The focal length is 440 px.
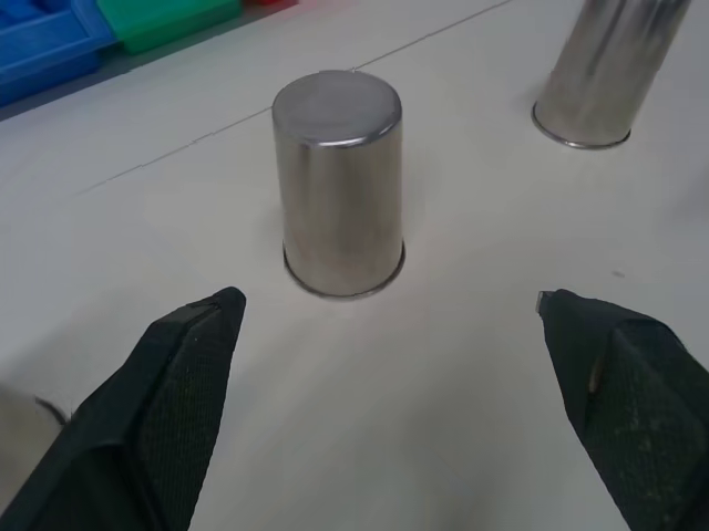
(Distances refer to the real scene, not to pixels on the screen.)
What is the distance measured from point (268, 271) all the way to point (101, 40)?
0.217 m

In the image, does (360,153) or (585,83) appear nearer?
(360,153)

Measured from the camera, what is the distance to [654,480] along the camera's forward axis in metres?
0.063

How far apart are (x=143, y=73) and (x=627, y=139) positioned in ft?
1.090

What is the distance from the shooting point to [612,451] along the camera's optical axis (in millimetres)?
72

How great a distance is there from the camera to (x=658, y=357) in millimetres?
65

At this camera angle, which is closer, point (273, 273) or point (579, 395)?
point (579, 395)

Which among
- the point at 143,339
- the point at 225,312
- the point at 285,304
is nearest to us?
the point at 143,339

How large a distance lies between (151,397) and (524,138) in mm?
266

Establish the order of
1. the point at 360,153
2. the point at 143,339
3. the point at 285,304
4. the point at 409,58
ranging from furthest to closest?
the point at 409,58 → the point at 285,304 → the point at 360,153 → the point at 143,339

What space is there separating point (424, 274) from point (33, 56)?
27.8 cm

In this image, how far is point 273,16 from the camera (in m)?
0.364

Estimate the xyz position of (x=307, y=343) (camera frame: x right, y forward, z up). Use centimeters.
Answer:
(-2.0, 19.0, -3.3)

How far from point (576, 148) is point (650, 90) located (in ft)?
0.290

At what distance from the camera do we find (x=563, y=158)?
25.7 cm

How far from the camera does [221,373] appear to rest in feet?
0.284

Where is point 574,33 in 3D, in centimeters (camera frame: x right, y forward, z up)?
(12.0, 23.6, 12.8)

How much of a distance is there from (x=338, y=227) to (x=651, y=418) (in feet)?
0.428

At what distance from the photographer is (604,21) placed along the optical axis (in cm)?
21.6

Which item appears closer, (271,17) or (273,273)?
(273,273)

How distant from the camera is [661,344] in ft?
0.222

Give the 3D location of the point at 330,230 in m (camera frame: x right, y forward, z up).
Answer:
(-0.010, 0.180, 0.015)

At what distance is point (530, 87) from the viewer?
0.299m
